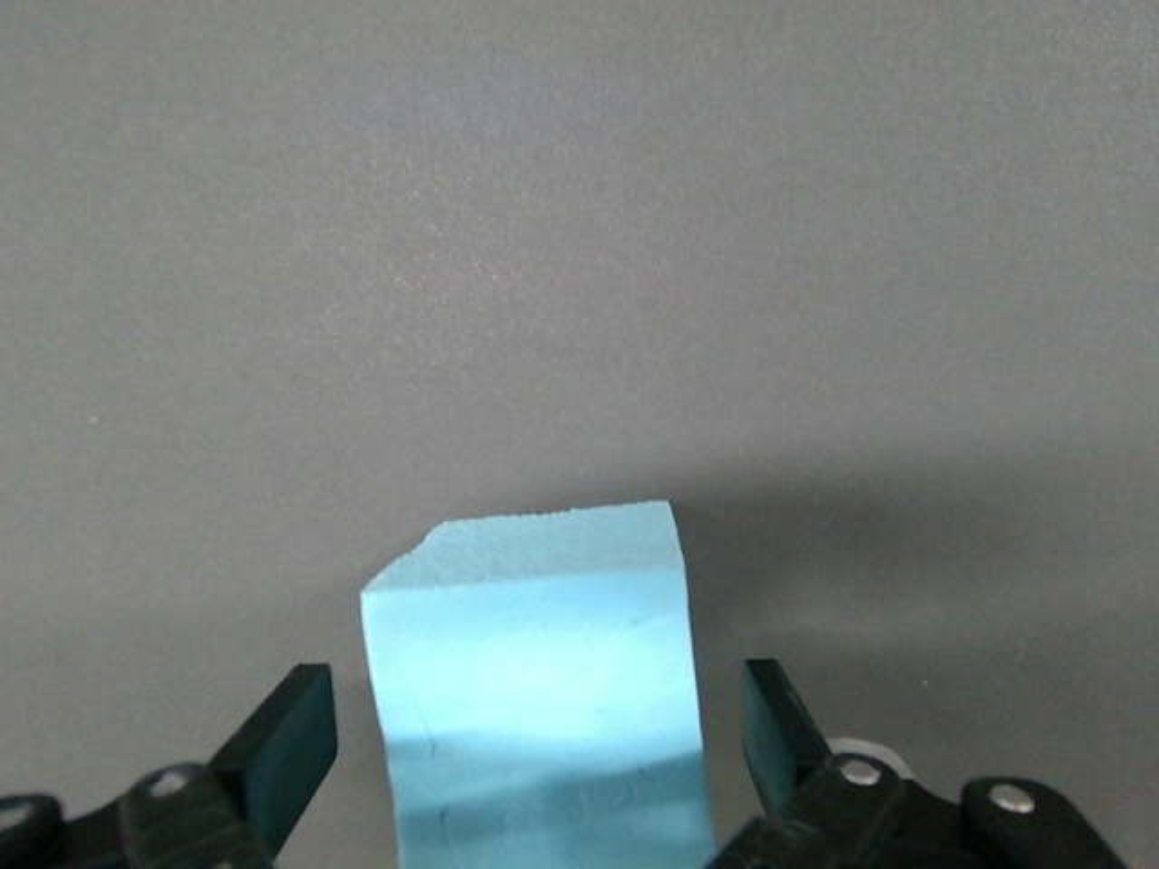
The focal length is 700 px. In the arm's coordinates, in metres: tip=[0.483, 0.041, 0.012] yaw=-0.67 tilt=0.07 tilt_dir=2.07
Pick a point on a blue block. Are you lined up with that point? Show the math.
Blue block: pixel (535, 697)
Where the gripper would land: (541, 707)
Offset right in the image ~ 0.005 m
Offset up in the image ~ 0.021 m
Image right, in the arm's axes = (cos(yaw), sin(yaw)) = (cos(-0.67), sin(-0.67)) = (0.784, -0.621)
Image up, in the arm's axes = (-sin(yaw), cos(yaw)) = (0.621, 0.784)
Move = offset right * image right + offset up * image up = 0.005 * (0.784, -0.621) + 0.021 * (0.621, 0.784) = (0.017, 0.013) m
Goal = tip + move = (0.483, 0.041) + (0.017, 0.013) = (0.500, 0.054) m
Distance to move = sqrt(0.017**2 + 0.013**2) = 0.021 m
Lined up (within 0.02 m)? 0.021 >= 0.02, so no
